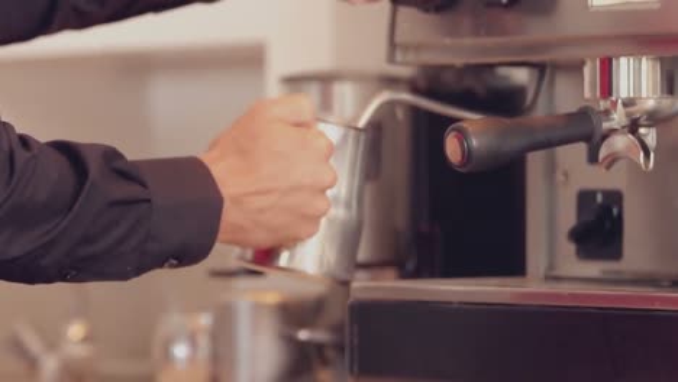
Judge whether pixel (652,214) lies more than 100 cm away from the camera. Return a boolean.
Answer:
true
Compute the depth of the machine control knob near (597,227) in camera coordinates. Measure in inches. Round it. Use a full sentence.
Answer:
The distance from the camera to the machine control knob near (597,227) is 74 in.
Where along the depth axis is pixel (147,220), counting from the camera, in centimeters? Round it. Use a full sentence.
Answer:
The z-distance from the camera to pixel (147,220) is 177 cm.
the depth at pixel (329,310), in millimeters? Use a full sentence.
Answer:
The depth of pixel (329,310) is 2335 mm.
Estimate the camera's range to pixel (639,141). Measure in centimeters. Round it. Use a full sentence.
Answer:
Pixel (639,141) is at a depth of 179 cm.
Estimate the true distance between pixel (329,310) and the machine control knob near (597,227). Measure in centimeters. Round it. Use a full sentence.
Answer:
A string stretched from pixel (329,310) to the machine control knob near (597,227) would measure 50 cm.
